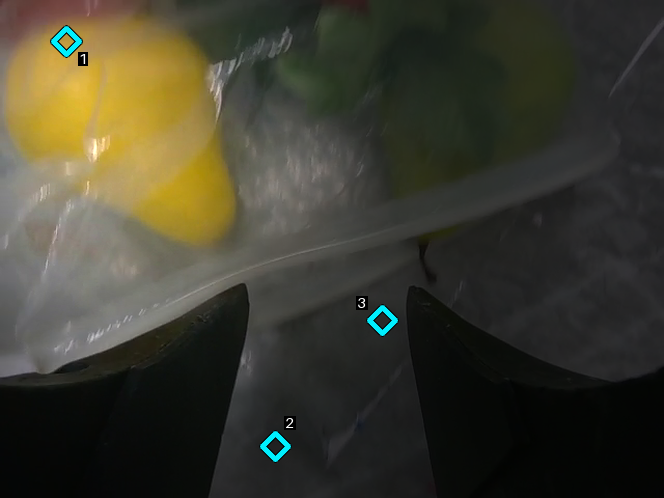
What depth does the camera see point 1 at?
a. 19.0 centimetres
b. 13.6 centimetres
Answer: b
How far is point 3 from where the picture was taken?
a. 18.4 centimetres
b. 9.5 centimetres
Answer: a
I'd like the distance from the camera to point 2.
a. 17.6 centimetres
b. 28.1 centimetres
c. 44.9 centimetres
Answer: a
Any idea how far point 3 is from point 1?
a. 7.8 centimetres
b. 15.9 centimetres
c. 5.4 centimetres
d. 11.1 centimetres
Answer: b
